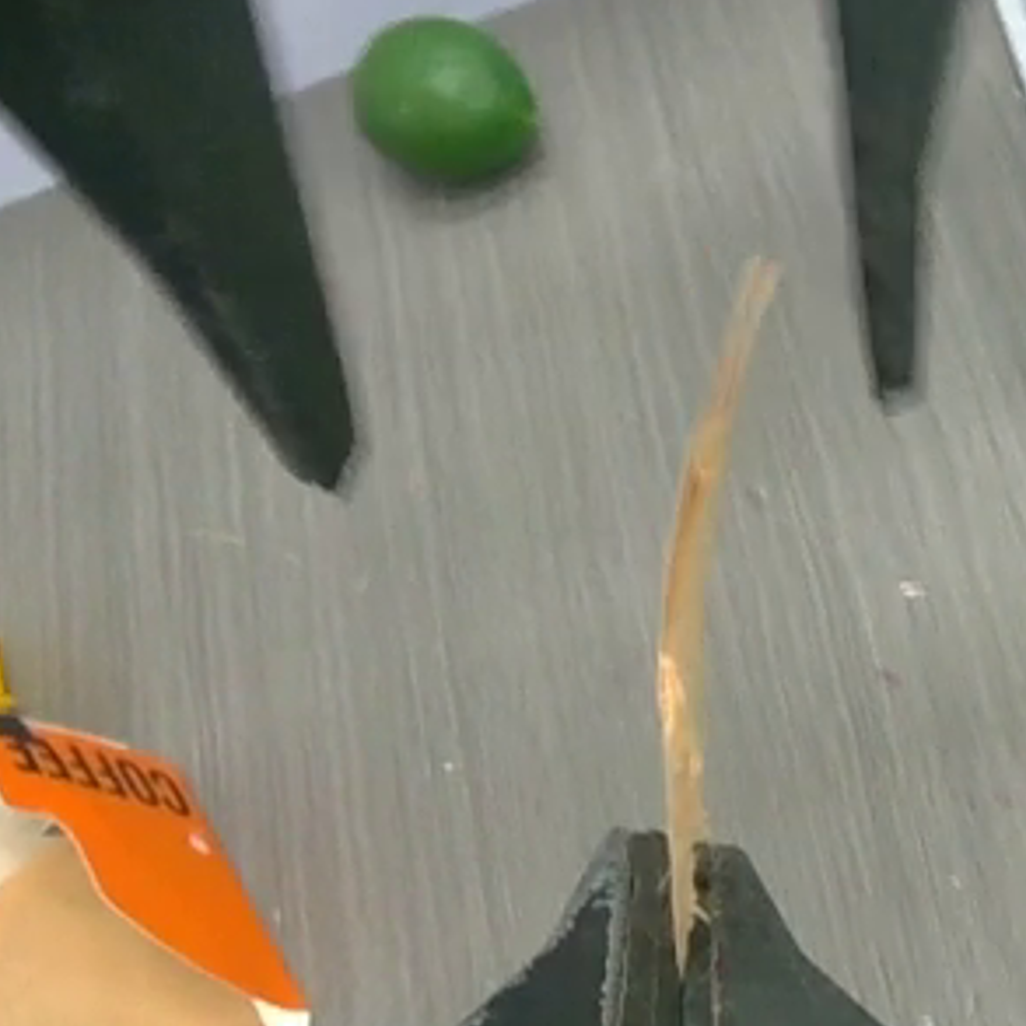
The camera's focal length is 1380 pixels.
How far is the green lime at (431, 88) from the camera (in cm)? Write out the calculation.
Physical size ≈ 8.2 cm
Endpoints: (378, 35), (516, 173)
Size in the image = √((516 − 378)² + (173 − 35)²) = 195 px
Distance = focal length × physical size / size in the image = 1380 × 8.2 / 195 = 58.0 cm
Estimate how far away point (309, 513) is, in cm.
60.7
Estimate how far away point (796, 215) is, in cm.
58.4
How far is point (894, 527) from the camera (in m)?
0.53
